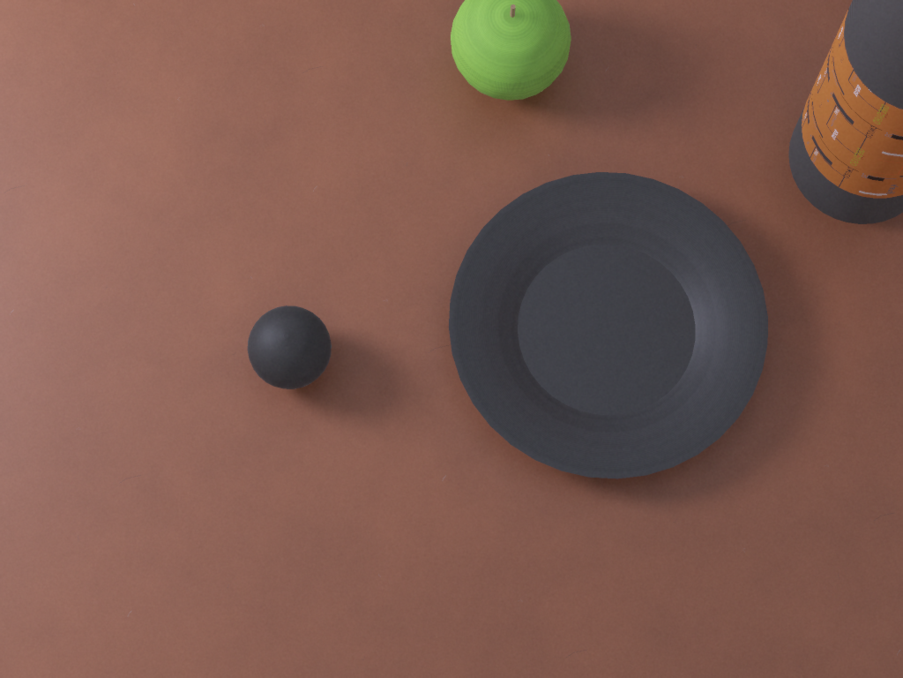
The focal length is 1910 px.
What's the depth to the ball located at column 289, row 347? Reply in plain English.

About 956 millimetres from the camera.

What's the depth to the plate located at column 608, row 325? Reply in plain English.

About 999 millimetres from the camera.

What's the depth to the point at column 247, row 222? Reply in plain English.

About 1019 millimetres from the camera.

What's the depth to the point at column 616, row 115? Reply in plain English.

About 1036 millimetres from the camera.

What's the depth to the point at column 493, row 289? Reply in plain English.

About 997 millimetres from the camera.

What's the depth to the point at column 471, row 273? Reply in plain English.

About 995 millimetres from the camera.

Along the viewing direction, how far away is the point at column 359, row 377? Reply in plain English.

995 millimetres, roughly.

